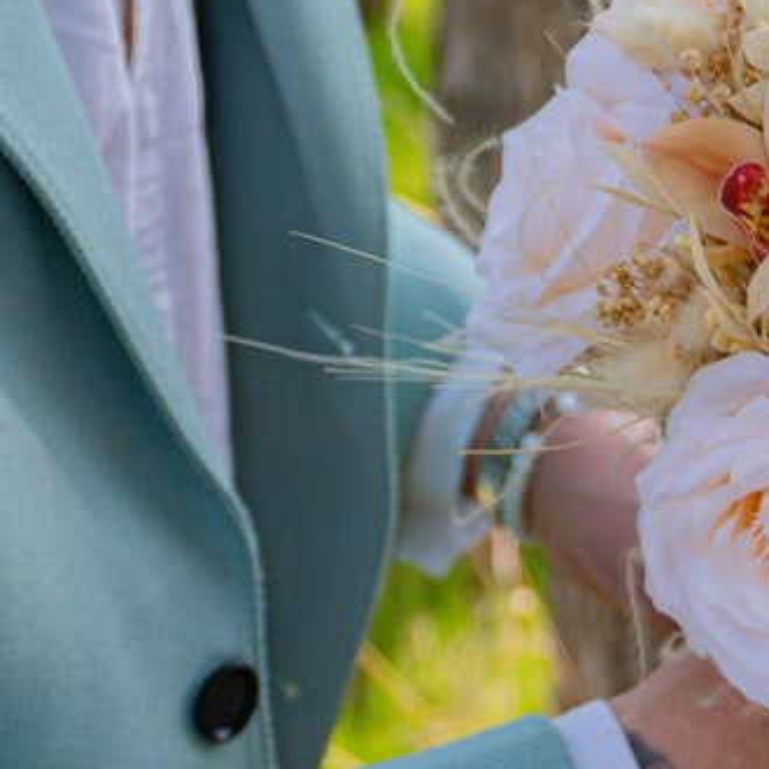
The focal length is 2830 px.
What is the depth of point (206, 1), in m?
1.020
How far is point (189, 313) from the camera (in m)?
0.997
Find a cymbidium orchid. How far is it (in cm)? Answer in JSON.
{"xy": [758, 168], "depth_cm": 80.7}
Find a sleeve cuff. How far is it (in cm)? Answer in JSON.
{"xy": [441, 469], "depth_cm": 111.7}
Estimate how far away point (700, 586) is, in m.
0.793
